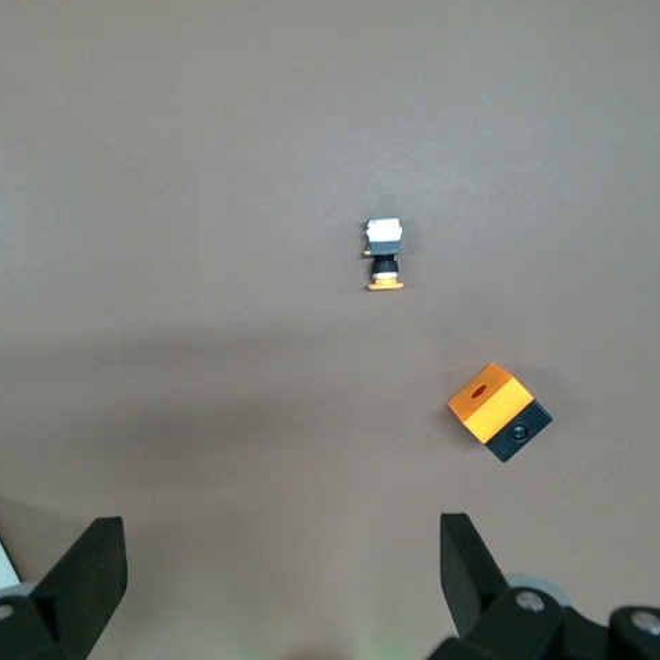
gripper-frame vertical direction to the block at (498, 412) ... Down.
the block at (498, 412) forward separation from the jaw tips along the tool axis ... 0.388 metres.
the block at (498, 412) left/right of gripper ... Right.
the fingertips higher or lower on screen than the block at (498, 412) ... Lower.
